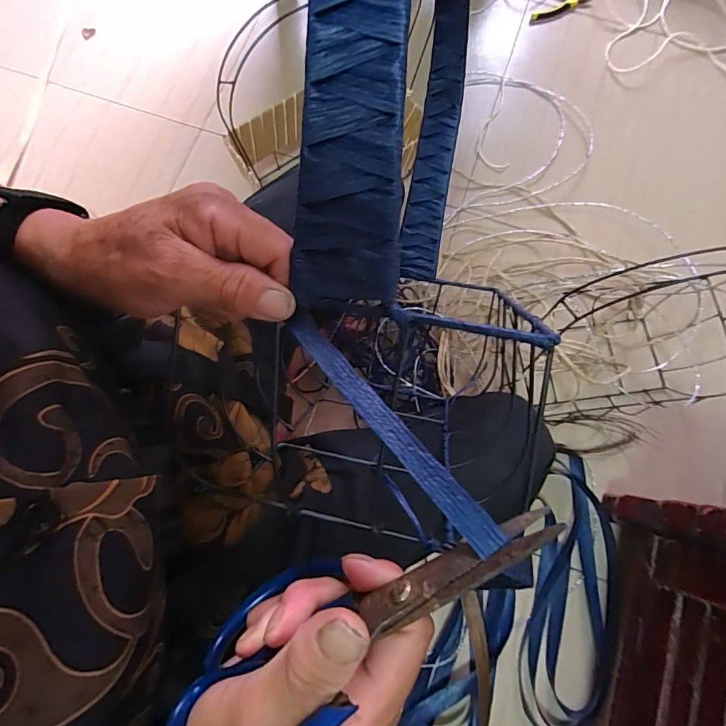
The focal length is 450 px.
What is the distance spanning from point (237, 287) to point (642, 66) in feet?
4.18

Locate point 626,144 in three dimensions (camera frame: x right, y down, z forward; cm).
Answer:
(62.3, -52.4, 109.3)

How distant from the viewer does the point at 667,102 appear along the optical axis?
3.473ft

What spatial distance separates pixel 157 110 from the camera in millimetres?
969

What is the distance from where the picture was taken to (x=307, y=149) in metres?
0.20

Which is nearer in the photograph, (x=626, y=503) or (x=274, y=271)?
(x=274, y=271)

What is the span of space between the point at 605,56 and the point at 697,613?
1.14 m

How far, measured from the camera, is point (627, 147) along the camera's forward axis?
1094 mm

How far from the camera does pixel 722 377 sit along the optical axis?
2.794 ft

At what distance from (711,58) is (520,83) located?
1.399ft

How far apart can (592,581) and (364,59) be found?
0.91 metres

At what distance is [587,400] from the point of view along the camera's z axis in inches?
34.40

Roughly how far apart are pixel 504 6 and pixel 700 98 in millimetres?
503

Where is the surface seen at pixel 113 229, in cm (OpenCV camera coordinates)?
(-11.7, -6.3, 20.1)

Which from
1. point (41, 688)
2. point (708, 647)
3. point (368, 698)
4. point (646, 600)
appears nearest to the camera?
point (41, 688)

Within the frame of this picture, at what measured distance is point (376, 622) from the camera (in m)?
0.18

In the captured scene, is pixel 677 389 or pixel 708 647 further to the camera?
pixel 677 389

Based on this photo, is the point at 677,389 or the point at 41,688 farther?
the point at 677,389

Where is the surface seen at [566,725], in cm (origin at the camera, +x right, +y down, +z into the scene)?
(32.3, 57.9, 78.0)

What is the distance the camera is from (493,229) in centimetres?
94.7

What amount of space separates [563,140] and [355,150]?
3.264 feet

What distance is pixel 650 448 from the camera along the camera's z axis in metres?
0.89

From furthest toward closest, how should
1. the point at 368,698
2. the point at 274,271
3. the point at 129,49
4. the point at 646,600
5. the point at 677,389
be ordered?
the point at 129,49
the point at 677,389
the point at 646,600
the point at 274,271
the point at 368,698
